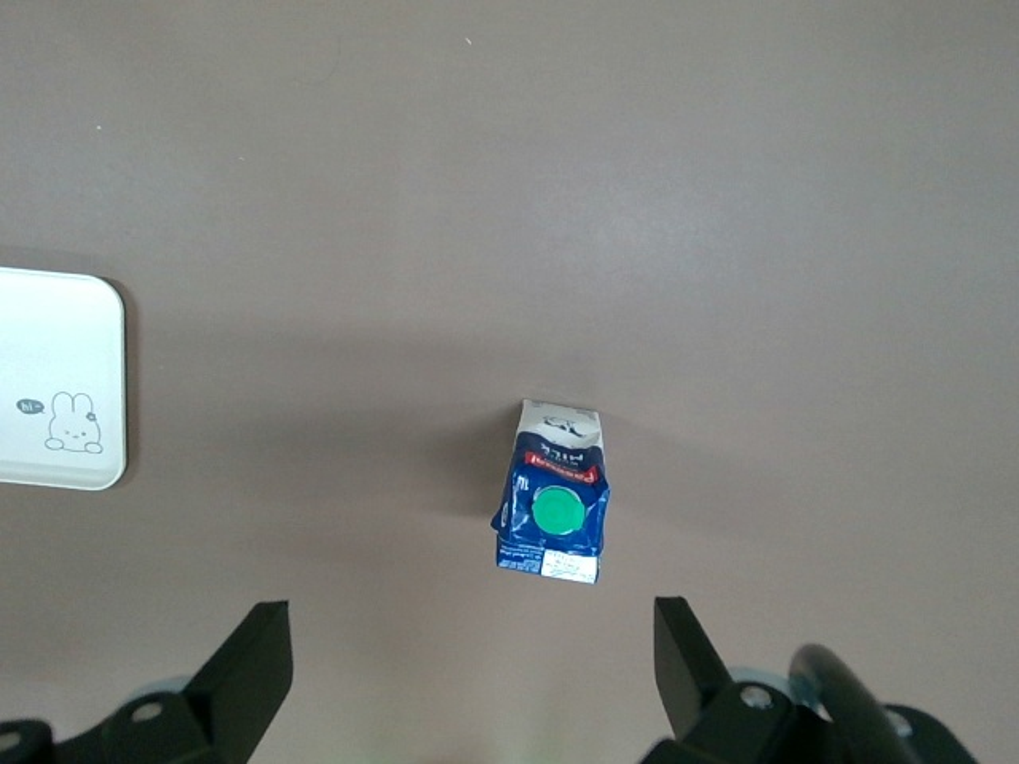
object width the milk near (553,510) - 2.8 inches
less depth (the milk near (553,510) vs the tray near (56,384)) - the milk
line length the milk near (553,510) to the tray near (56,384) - 21.2 inches
